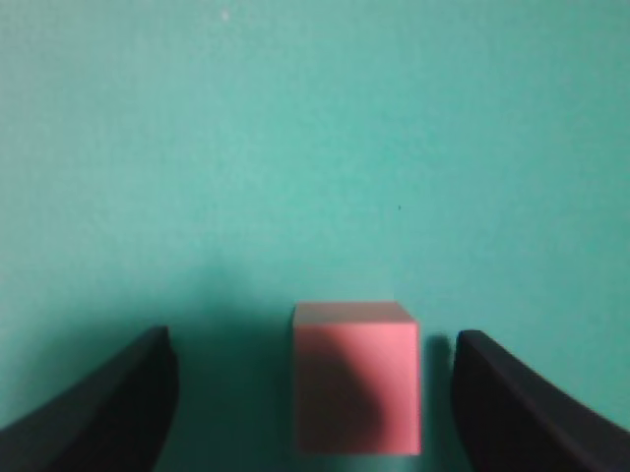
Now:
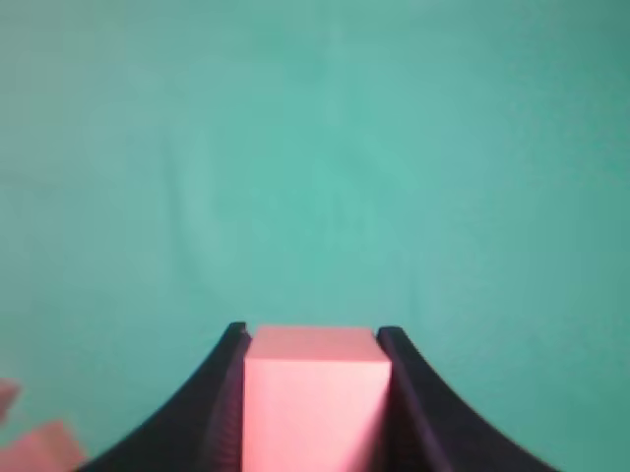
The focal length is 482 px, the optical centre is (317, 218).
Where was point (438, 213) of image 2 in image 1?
[209, 161]
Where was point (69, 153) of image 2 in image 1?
out of view
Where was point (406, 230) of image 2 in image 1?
[148, 211]
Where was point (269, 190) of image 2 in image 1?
out of view
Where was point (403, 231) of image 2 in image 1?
[142, 214]
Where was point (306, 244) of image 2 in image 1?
out of view
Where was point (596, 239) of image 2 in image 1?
[540, 149]
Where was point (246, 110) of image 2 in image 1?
out of view
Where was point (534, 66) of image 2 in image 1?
out of view
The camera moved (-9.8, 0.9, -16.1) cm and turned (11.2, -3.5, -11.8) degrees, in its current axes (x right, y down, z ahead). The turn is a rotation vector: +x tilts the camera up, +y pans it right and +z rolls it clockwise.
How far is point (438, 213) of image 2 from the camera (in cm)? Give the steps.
Same point in image 1: (209, 161)
Lens distortion: small
Without the rotation = (209, 161) rotated by (-11.2, 3.5, 11.8) degrees = (244, 238)
Shift in x = 244 - 438 = -194 px
Pixels from centre = 244 - 317 = -73 px
Depth = (focal length * move right - pixels from centre * move ahead) / shift = (482 * (-9.8) - (-73) * (-16.1)) / (-194) = (-4723.6 - 1175.3) / (-194) = -5898.9 / (-194) = 30.4 cm
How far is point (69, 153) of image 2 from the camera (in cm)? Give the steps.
Same point in image 1: out of view, so can't triangulate
Depth ~ 32.1 cm
